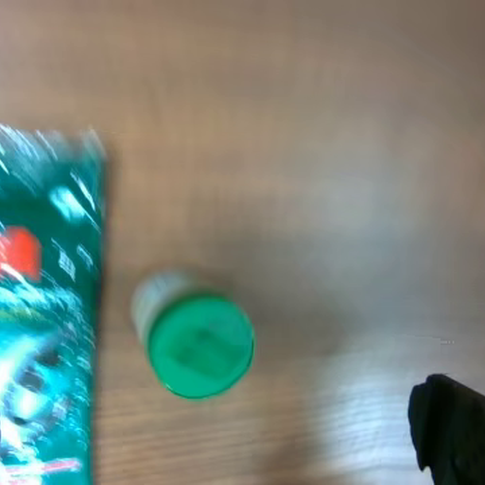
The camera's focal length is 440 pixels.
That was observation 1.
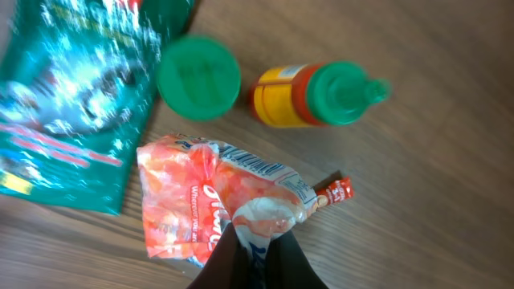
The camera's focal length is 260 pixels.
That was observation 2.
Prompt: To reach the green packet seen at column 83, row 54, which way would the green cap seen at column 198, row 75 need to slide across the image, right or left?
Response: Left

